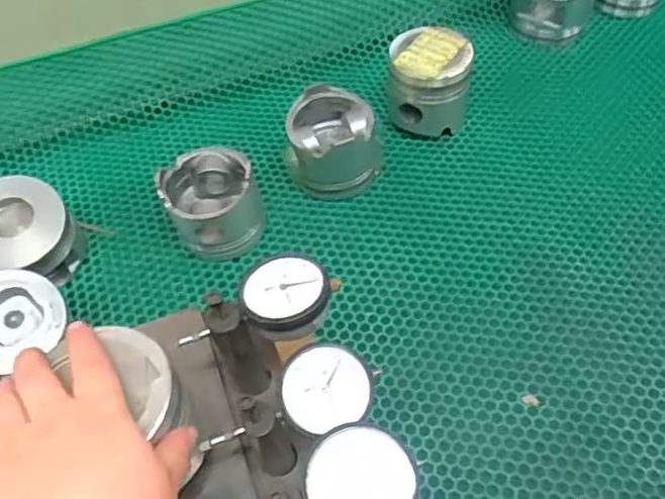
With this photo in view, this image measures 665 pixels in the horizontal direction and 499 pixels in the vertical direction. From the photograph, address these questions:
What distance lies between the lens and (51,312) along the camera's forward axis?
1.824 ft

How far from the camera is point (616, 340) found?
2.049 feet

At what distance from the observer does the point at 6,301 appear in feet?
1.843

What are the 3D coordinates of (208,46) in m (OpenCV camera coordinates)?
(-0.162, -0.265, 0.826)

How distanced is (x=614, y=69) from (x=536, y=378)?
55.8 centimetres

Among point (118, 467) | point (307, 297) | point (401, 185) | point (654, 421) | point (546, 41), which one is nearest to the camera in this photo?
point (118, 467)

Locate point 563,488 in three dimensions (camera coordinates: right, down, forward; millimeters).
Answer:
(196, 203, 537)

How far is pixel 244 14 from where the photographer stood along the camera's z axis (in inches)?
32.63

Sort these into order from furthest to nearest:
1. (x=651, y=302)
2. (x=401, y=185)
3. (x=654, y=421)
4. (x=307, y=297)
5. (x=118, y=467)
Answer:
(x=401, y=185)
(x=651, y=302)
(x=654, y=421)
(x=307, y=297)
(x=118, y=467)

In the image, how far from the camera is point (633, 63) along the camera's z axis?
920 millimetres

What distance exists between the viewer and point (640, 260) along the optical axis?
0.689 metres

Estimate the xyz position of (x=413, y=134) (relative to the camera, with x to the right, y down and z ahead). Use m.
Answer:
(0.100, -0.141, 0.773)

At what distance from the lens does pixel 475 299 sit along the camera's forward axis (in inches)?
25.64

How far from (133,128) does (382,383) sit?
1.568ft

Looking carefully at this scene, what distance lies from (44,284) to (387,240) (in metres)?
0.347

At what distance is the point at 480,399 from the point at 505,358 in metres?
0.052

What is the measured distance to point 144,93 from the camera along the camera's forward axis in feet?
2.674

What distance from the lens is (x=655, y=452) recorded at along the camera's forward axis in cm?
55.3

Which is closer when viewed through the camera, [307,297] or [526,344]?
[307,297]

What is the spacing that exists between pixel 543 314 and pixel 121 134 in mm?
566

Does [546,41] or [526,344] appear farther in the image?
[546,41]

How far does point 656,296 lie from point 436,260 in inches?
9.19
